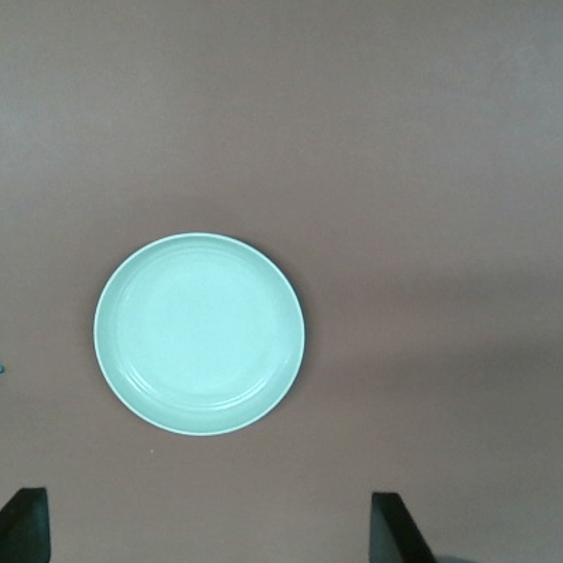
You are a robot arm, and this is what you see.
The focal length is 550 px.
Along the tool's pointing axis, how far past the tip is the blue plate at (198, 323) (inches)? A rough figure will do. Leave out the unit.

15

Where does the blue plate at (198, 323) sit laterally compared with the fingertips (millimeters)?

left 37

